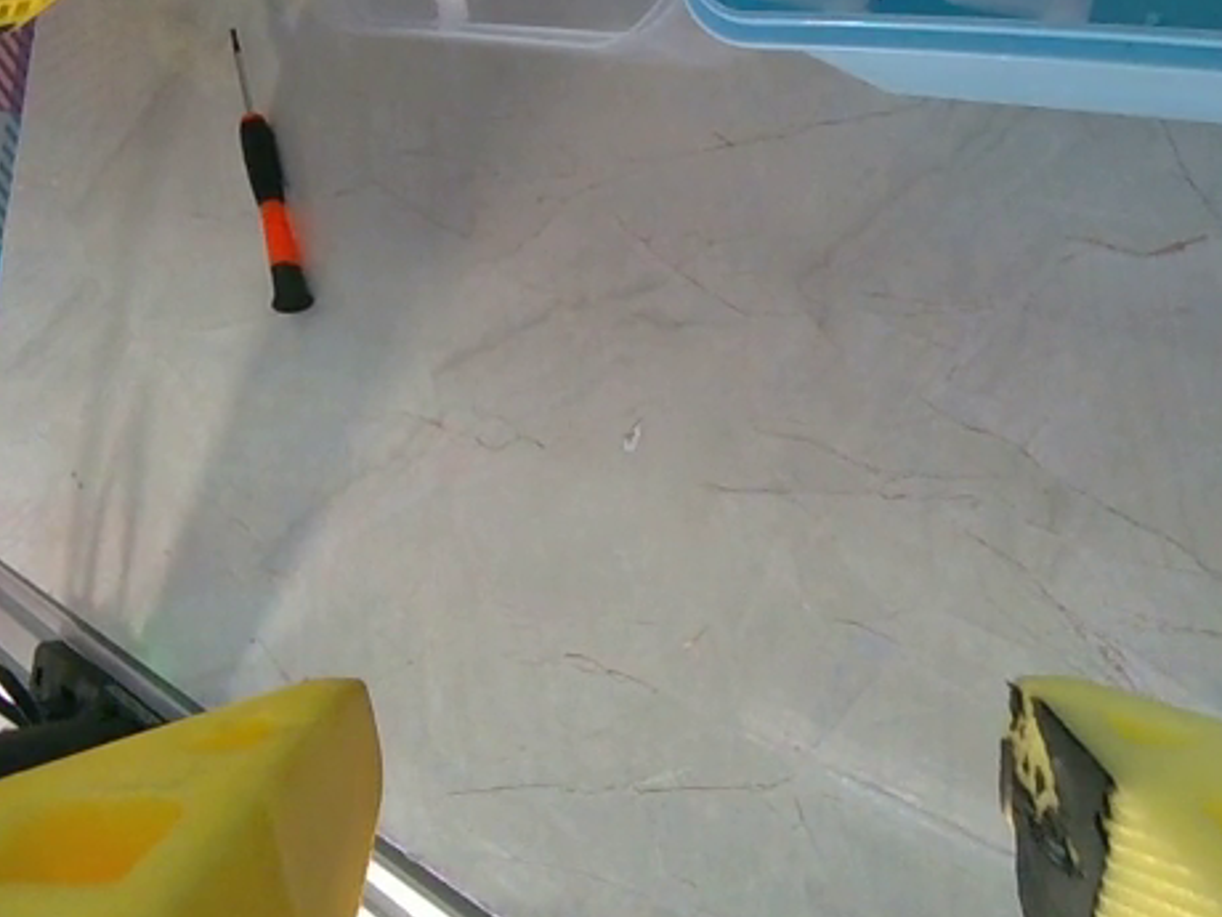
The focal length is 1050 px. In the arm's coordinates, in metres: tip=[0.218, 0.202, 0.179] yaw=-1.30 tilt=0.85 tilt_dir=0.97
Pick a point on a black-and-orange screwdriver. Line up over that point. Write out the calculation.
Black-and-orange screwdriver: pixel (261, 147)
Spot straight below the gripper: (1141, 594)
Gap right in the picture ≈ -0.335 m
Gap up in the picture ≈ 0.171 m
Picture right, in the arm's axes = (cos(yaw), sin(yaw)) = (cos(-1.30), sin(-1.30)) = (0.267, -0.964)
Picture up, in the arm's axes = (-sin(yaw), cos(yaw)) = (0.964, 0.267)
Move = gap right × picture right + gap up × picture up = -0.335 × (0.267, -0.964) + 0.171 × (0.964, 0.267) = (0.075, 0.369) m
Target = tip + move = (0.218, 0.202) + (0.075, 0.369) = (0.293, 0.571) m
Length of the move = √(0.075² + 0.369²) = 0.377 m
Lined up to begin with (within 0.02 m)? 0.377 ≥ 0.02, so no
